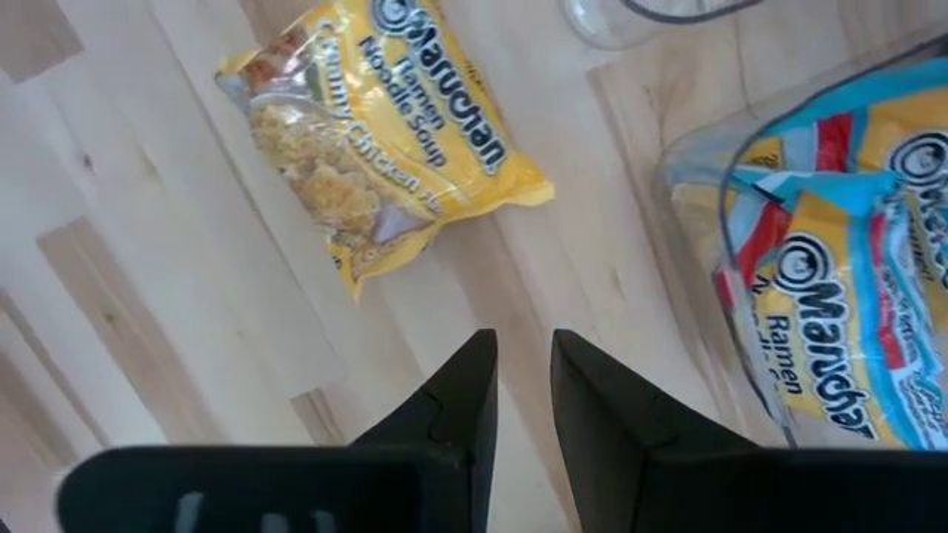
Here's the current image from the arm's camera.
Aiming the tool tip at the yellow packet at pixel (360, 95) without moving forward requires 6.8 centimetres left and 5.4 centimetres up.
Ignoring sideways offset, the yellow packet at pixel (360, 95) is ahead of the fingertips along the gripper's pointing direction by 14.9 centimetres.
